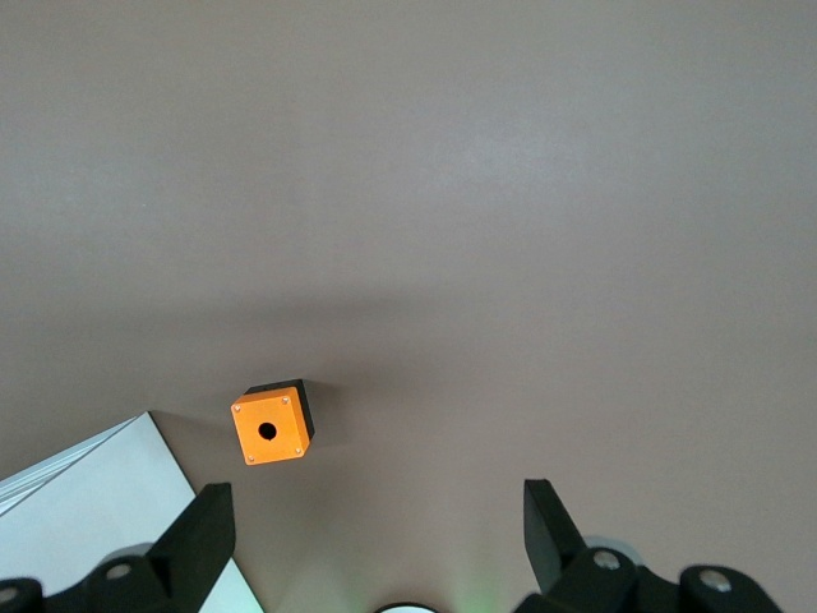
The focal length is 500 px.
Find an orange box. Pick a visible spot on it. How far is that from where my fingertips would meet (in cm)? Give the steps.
Where the fingertips would meet: at (379, 488), depth ≈ 16.4 cm
Orange box: at (271, 415), depth ≈ 57.5 cm
Ahead = object depth - fingertip depth = 57.5 - 16.4 = 41.1 cm
Right of the fingertips ≈ -15.3 cm
Down from the fingertips ≈ 6.5 cm
Straight-line distance = √(ahead² + right² + down²) = √(41.1² + (-15.3)² + 6.5²) = 44.3 cm
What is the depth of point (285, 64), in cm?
56.0
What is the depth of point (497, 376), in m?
0.620
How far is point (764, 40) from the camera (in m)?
0.534
